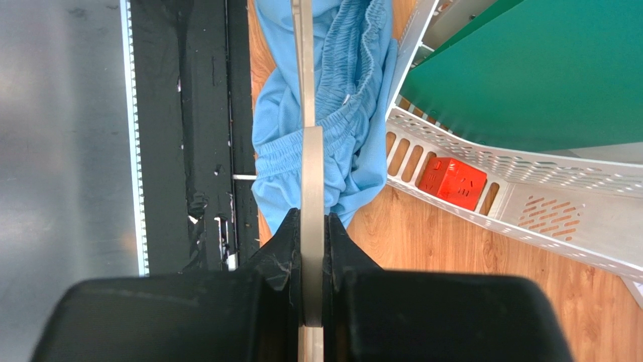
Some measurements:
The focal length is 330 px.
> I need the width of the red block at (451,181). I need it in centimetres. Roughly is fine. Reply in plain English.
Measured across, the red block at (451,181) comes to 6 centimetres.
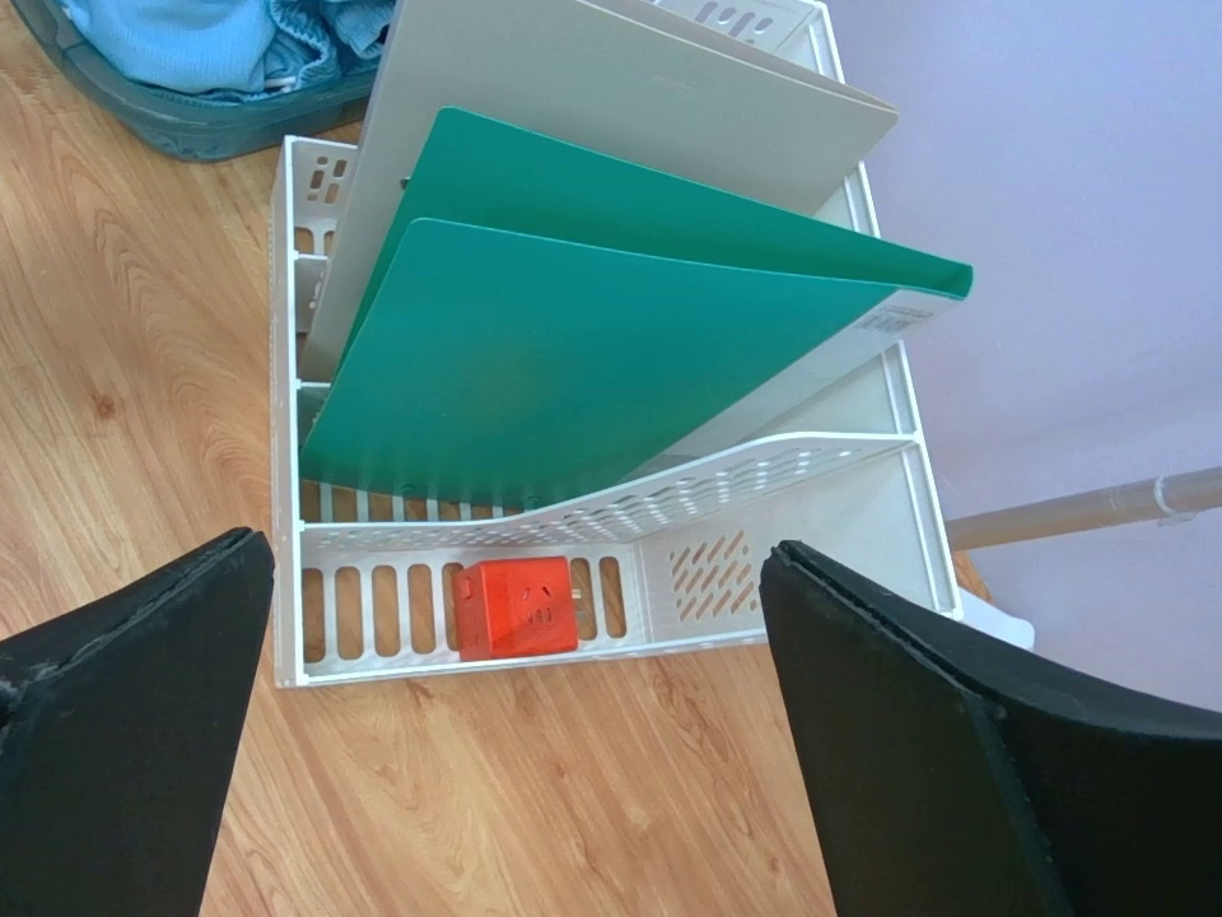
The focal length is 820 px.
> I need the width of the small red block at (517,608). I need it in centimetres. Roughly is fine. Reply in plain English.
Measured across, the small red block at (517,608) comes to 8 centimetres.
